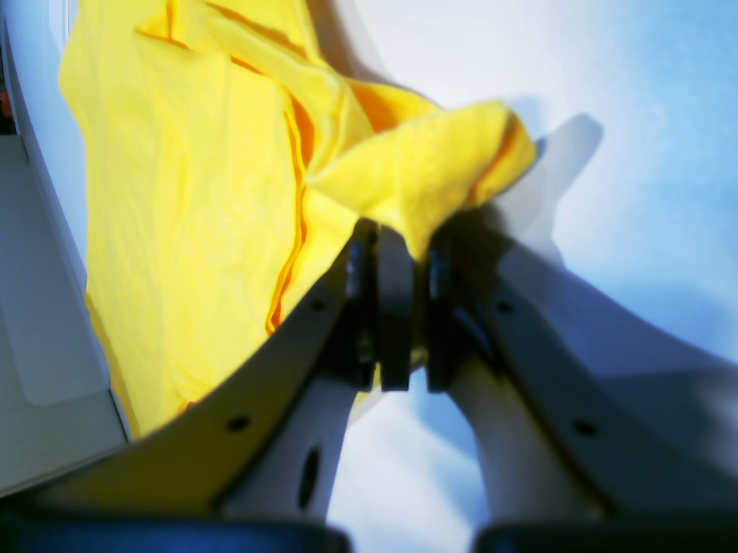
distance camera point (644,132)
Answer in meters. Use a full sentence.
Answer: From the lens, point (644,132) is about 0.080 m away.
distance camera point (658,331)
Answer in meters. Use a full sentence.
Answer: From the lens, point (658,331) is about 0.085 m away.
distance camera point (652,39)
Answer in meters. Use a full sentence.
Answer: From the lens, point (652,39) is about 0.076 m away.
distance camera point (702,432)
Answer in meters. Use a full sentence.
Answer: From the lens, point (702,432) is about 0.083 m away.
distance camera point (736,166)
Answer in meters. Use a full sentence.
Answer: From the lens, point (736,166) is about 0.070 m away.
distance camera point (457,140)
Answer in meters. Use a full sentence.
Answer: From the lens, point (457,140) is about 0.089 m away.
